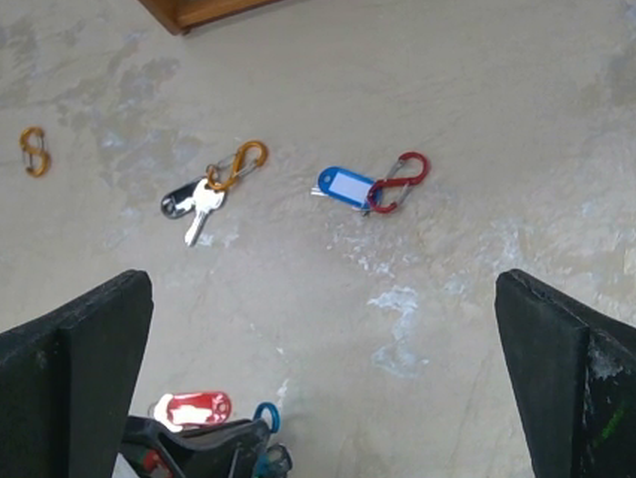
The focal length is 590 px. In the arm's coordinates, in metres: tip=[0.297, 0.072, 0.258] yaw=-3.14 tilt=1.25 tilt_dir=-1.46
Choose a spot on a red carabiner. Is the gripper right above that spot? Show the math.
Red carabiner: pixel (408, 182)
Spot straight below the gripper: (449, 370)
Gap right in the image ≈ -0.018 m
Gap up in the image ≈ 0.126 m
Image right, in the arm's axes = (cos(yaw), sin(yaw)) = (cos(-3.14), sin(-3.14)) = (-1.000, -0.002)
Image up, in the arm's axes = (-sin(yaw), cos(yaw)) = (0.002, -1.000)
Move = gap right × image right + gap up × image up = -0.018 × (-1.000, -0.002) + 0.126 × (0.002, -1.000) = (0.018, -0.126) m
New position = tip + move = (0.297, 0.072) + (0.018, -0.126) = (0.315, -0.054) m
Distance to move = √(0.018² + (-0.126)²) = 0.127 m
Lined up (within 0.02 m)? 0.127 ≥ 0.02, so no
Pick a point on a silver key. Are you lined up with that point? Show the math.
Silver key: pixel (208, 199)
Spot straight below the gripper: (449, 370)
Gap right in the image ≈ -0.172 m
Gap up in the image ≈ 0.132 m
Image right, in the arm's axes = (cos(yaw), sin(yaw)) = (cos(-3.14), sin(-3.14)) = (-1.000, -0.002)
Image up, in the arm's axes = (-sin(yaw), cos(yaw)) = (0.002, -1.000)
Move = gap right × image right + gap up × image up = -0.172 × (-1.000, -0.002) + 0.132 × (0.002, -1.000) = (0.172, -0.132) m
New position = tip + move = (0.297, 0.072) + (0.172, -0.132) = (0.469, -0.060) m
Distance to move = √(0.172² + (-0.132)²) = 0.217 m
Lined up (within 0.02 m)? 0.217 ≥ 0.02, so no
